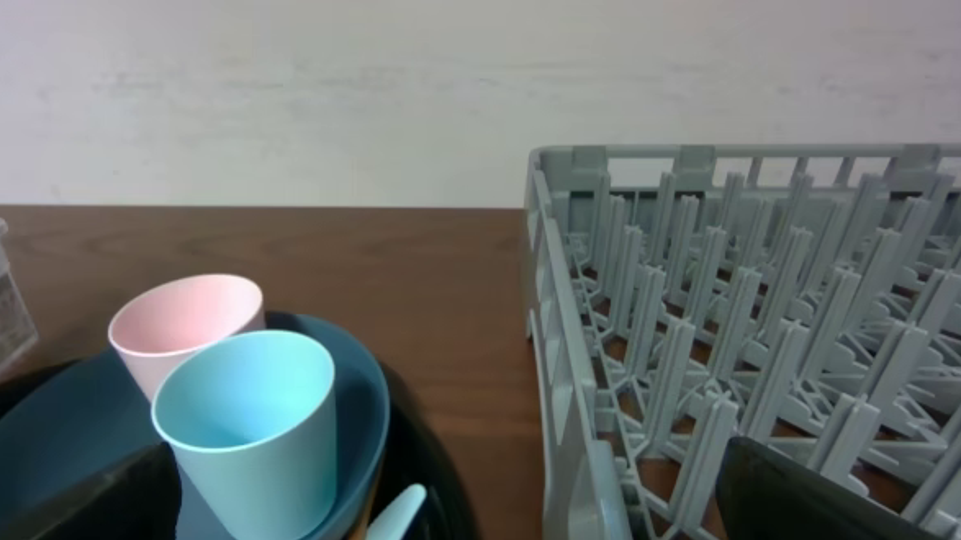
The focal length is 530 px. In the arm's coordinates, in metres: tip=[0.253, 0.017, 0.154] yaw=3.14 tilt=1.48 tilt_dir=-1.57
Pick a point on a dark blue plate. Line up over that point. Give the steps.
Dark blue plate: pixel (77, 426)
Going straight down, the gripper lands: below the picture
Gap right in the picture ≈ -0.210 m
Gap up in the picture ≈ 0.146 m
Picture right, in the arm's axes = (cos(yaw), sin(yaw)) = (cos(3.14), sin(3.14)) = (-1.000, 0.002)
Picture up, in the arm's axes = (-sin(yaw), cos(yaw)) = (-0.002, -1.000)
Move = gap right × picture right + gap up × picture up = -0.210 × (-1.000, 0.002) + 0.146 × (-0.002, -1.000) = (0.210, -0.146) m
Goal = tip + move = (0.253, 0.017) + (0.210, -0.146) = (0.463, -0.129) m
Length of the move = √(0.210² + (-0.146)²) = 0.256 m
Lined up to begin with (within 0.02 m)? 0.256 ≥ 0.02, so no
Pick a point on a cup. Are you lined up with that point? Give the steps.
Cup: pixel (203, 308)
Going straight down, the gripper lands: below the picture
Gap right in the picture ≈ -0.143 m
Gap up in the picture ≈ 0.188 m
Picture right, in the arm's axes = (cos(yaw), sin(yaw)) = (cos(3.14), sin(3.14)) = (-1.000, 0.002)
Picture up, in the arm's axes = (-sin(yaw), cos(yaw)) = (-0.002, -1.000)
Move = gap right × picture right + gap up × picture up = -0.143 × (-1.000, 0.002) + 0.188 × (-0.002, -1.000) = (0.143, -0.188) m
Goal = tip + move = (0.253, 0.017) + (0.143, -0.188) = (0.396, -0.171) m
Length of the move = √(0.143² + (-0.188)²) = 0.236 m
Lined up (within 0.02 m)? 0.236 ≥ 0.02, so no
